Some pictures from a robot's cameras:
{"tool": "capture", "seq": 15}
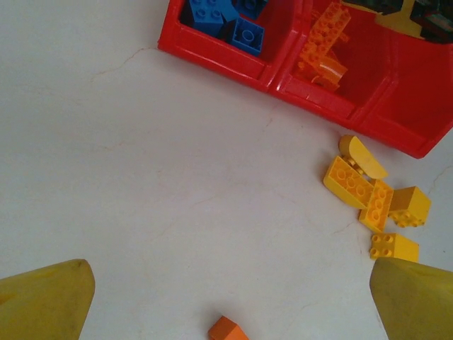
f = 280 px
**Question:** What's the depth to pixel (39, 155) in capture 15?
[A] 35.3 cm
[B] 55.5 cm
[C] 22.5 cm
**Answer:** [C] 22.5 cm

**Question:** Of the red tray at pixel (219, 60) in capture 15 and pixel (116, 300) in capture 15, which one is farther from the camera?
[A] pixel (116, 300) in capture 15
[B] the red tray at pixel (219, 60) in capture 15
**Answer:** [B] the red tray at pixel (219, 60) in capture 15

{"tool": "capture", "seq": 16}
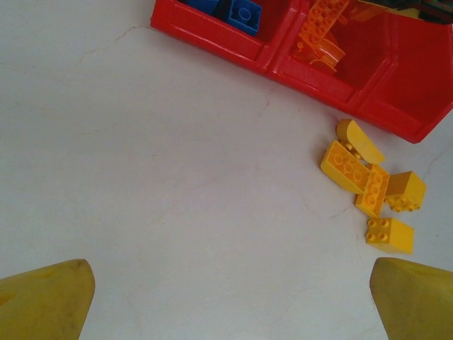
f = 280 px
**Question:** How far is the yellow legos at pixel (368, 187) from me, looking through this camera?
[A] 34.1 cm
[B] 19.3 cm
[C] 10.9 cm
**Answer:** [A] 34.1 cm

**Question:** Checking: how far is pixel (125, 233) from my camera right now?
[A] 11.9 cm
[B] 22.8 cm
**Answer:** [B] 22.8 cm

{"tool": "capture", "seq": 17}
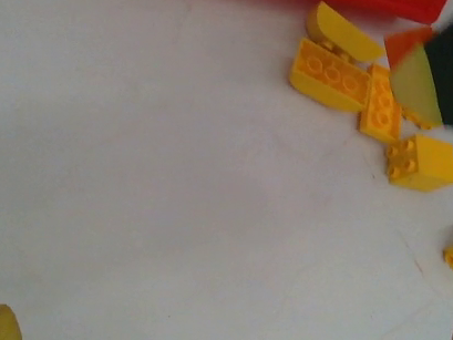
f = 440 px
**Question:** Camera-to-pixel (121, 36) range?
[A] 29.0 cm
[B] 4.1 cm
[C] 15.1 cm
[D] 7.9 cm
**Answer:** [A] 29.0 cm

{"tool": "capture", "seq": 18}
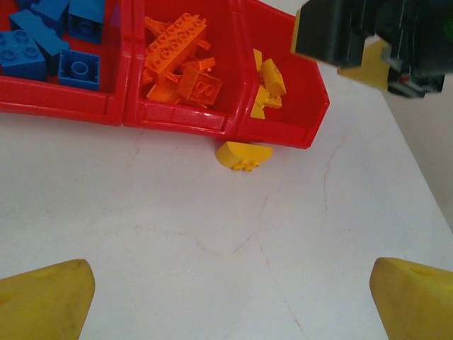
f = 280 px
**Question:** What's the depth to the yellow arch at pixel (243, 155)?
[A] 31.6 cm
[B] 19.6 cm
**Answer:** [A] 31.6 cm

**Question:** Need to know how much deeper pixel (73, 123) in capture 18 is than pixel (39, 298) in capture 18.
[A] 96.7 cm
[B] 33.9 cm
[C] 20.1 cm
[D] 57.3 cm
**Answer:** [C] 20.1 cm

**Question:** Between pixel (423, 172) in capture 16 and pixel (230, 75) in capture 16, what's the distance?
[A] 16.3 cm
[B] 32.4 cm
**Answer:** [B] 32.4 cm

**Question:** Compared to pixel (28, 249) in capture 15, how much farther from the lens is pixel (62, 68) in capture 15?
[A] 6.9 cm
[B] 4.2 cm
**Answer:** [B] 4.2 cm

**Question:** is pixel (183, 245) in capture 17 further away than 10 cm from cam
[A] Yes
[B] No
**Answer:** [A] Yes

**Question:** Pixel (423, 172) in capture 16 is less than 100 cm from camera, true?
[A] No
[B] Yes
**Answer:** [B] Yes

